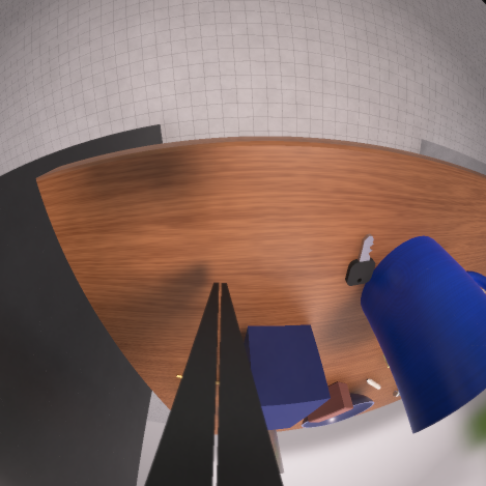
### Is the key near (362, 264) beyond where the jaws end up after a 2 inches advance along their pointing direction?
no

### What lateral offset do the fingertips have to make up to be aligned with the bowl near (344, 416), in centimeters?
right by 24.3

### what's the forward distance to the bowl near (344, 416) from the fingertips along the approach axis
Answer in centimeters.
0.7

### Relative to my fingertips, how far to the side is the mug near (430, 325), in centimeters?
right by 11.3

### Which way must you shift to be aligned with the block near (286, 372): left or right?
right

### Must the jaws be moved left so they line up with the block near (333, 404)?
no

